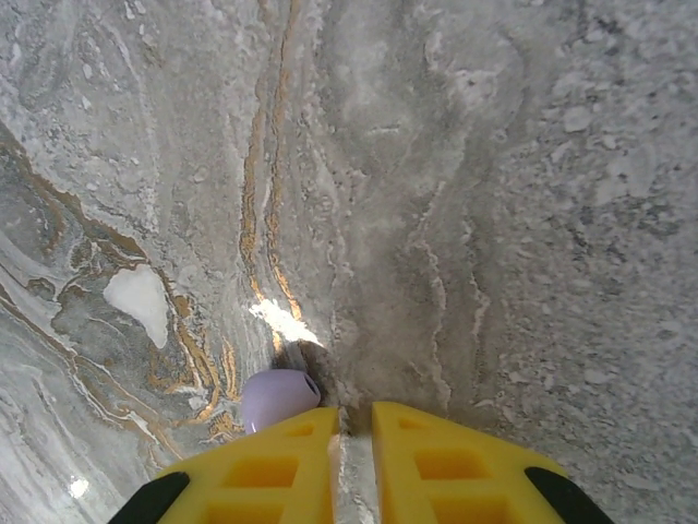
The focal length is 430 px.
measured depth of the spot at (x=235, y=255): 9.5 cm.
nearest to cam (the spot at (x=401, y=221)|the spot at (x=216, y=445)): The spot at (x=401, y=221).
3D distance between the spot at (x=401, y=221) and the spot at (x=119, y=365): 8.7 cm.
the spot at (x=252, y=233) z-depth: 9.2 cm.
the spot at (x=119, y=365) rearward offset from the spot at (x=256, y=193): 2.5 cm.
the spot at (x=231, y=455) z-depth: 6.9 cm.
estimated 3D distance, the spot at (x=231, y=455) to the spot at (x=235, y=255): 4.2 cm.
